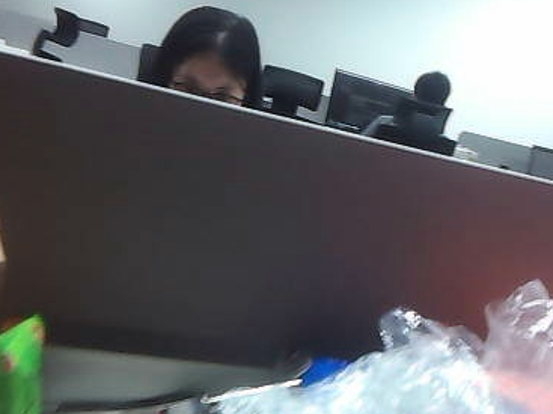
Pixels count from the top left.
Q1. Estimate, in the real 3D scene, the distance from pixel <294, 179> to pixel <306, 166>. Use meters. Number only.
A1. 0.021

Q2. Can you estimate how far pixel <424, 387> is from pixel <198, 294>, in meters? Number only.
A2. 0.301

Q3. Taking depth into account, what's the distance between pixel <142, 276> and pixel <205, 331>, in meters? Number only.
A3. 0.102

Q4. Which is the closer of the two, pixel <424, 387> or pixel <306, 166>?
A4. pixel <424, 387>

